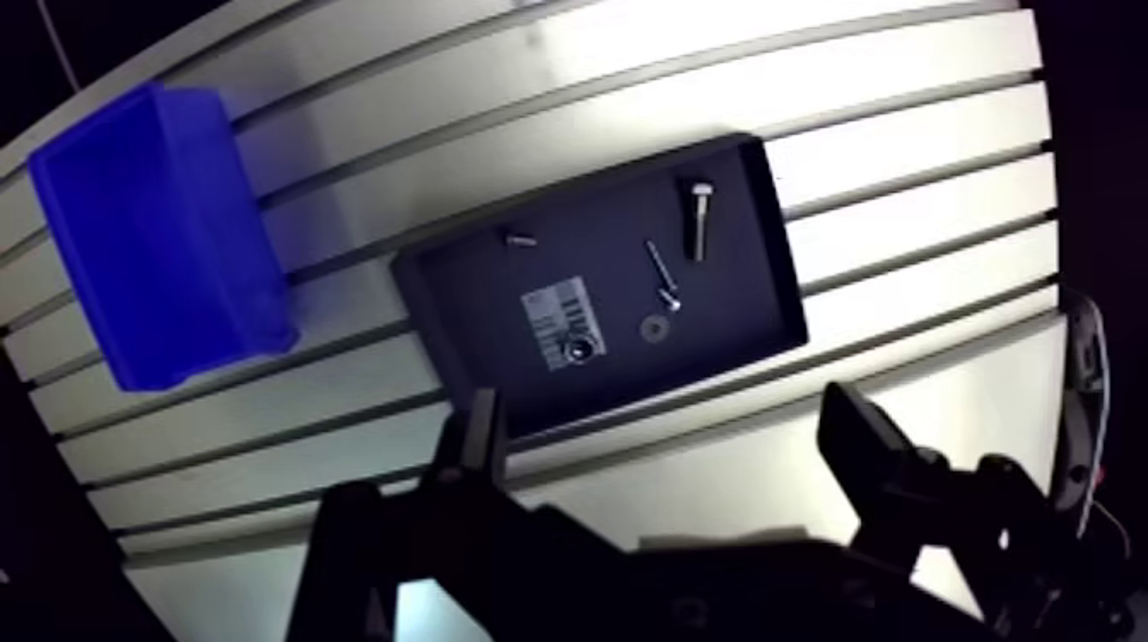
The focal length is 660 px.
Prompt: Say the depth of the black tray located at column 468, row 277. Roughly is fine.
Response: Somewhere near 37 centimeters.

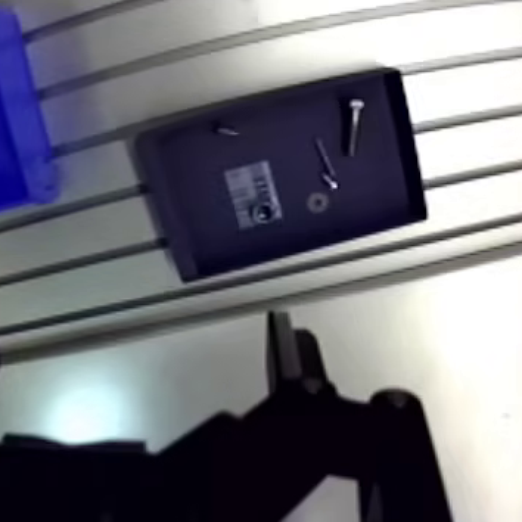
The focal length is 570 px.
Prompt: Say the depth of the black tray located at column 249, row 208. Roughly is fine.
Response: Somewhere near 46 centimeters.

